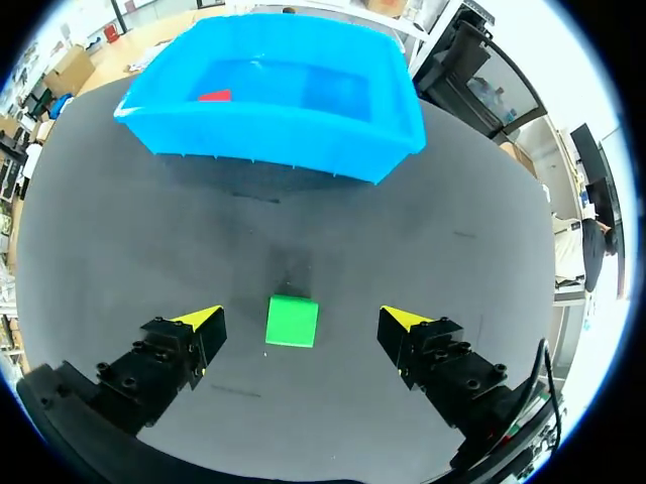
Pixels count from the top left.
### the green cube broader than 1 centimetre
Yes.

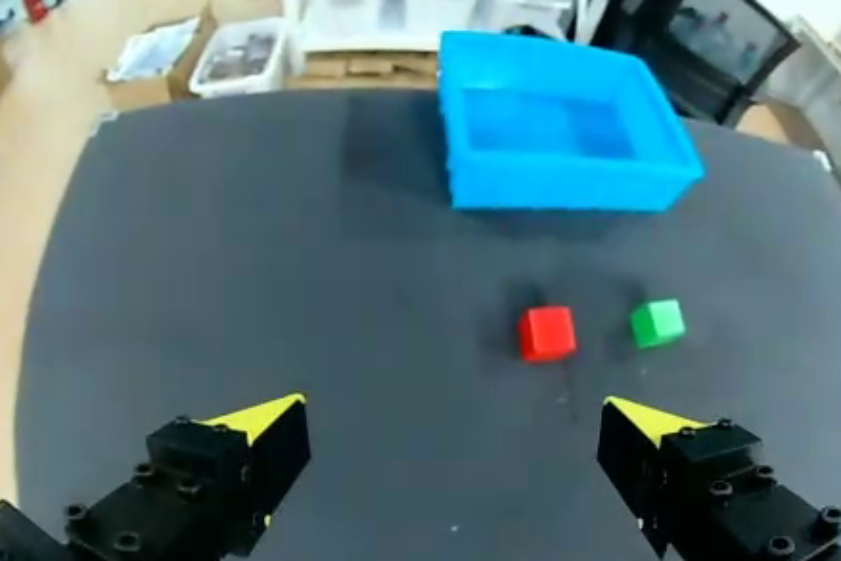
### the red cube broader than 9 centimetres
No.

